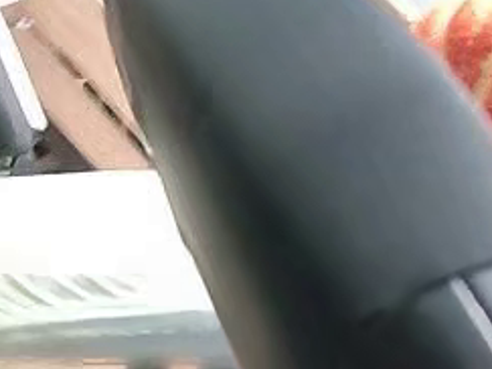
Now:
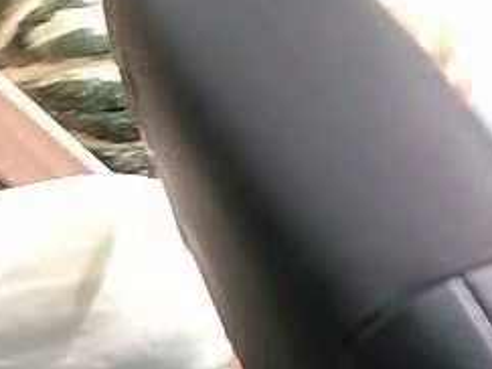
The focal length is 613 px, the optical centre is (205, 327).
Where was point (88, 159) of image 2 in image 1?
hidden
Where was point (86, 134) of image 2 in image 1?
hidden
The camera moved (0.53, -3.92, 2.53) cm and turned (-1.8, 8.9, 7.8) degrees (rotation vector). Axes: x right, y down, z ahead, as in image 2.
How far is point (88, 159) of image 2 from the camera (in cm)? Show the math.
Same point in image 1: hidden, so can't triangulate
Estimated depth ~ 45.1 cm
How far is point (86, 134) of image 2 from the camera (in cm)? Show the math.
Same point in image 1: hidden, so can't triangulate
Estimated depth ~ 45.9 cm
